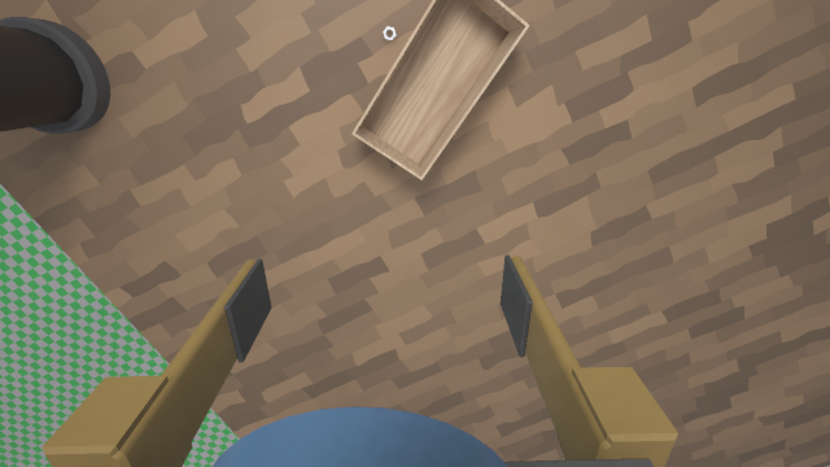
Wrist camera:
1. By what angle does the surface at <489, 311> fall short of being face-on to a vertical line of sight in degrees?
0
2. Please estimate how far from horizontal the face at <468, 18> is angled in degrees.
0
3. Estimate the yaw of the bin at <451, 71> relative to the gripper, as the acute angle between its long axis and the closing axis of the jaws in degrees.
55
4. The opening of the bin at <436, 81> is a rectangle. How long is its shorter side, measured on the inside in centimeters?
6.4
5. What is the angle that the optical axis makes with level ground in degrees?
68
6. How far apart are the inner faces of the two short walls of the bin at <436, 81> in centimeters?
13.6
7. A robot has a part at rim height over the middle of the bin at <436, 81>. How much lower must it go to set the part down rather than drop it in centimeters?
5.1
